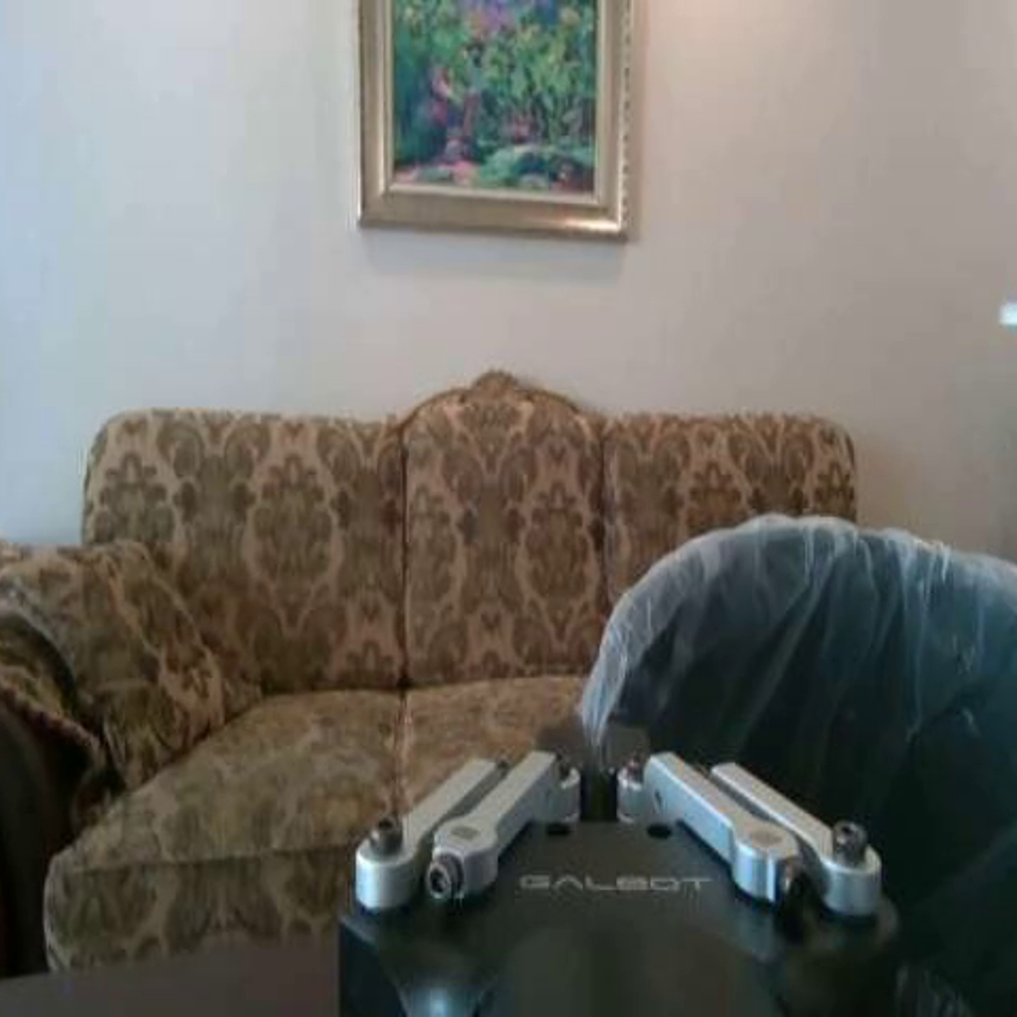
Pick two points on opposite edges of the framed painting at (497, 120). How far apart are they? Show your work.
Actual size ≈ 80.3 cm
Opposite edges: (361, 120), (634, 120)
Size in pixels = 634 − 361 = 273 px
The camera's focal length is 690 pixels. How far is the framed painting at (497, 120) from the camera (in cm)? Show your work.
Distance = focal length × actual size / size in pixels = 690 × 80.3 / 273 = 203.0 cm
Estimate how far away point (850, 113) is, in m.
2.25
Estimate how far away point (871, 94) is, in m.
2.26
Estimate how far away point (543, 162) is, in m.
2.06
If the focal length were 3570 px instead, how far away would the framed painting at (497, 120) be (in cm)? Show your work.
Distance = focal length × actual size / size in pixels = 3570 × 80.3 / 273 = 1050.1 cm
